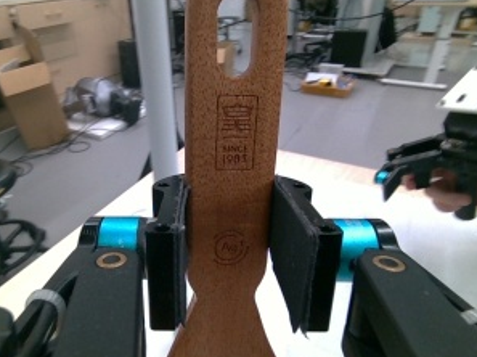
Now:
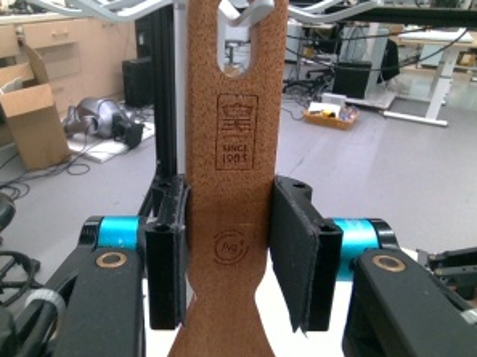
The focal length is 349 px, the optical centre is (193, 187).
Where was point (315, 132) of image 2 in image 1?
[312, 102]
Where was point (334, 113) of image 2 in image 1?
[331, 82]
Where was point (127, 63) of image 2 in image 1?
[122, 43]
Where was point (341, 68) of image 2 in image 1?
[337, 34]
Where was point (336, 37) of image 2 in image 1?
[332, 8]
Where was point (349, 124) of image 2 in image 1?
[346, 92]
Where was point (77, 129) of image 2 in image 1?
[76, 108]
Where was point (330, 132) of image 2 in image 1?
[327, 101]
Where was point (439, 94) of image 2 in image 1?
[437, 57]
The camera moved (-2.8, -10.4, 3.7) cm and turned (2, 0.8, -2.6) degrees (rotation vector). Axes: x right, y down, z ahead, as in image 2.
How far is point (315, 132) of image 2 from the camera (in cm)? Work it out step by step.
In image 1: (312, 102)
Lens distortion: small
With the camera's turn undone = (312, 102) rotated by (-2, -0.8, 2.6) degrees = (309, 120)
Shift in y = 120 − 132 = -12 px
Pixels from centre = 120 − 187 = -67 px
Depth = (focal length × move down − pixels from centre × move ahead) / shift = (349 × (-10.4) − (-67) × 3.7) / (-12) = (-3629.6 − (-247.9)) / (-12) = -3381.7 / (-12) = 281.8 cm
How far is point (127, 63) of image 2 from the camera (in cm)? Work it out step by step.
In image 1: (122, 43)
Lens distortion: small
With the camera's turn undone = (122, 43) rotated by (-2, -0.8, 2.6) degrees = (124, 54)
Shift in y = 54 − 63 = -9 px, too small to triangulate
Estimated depth ≈ 314.0 cm
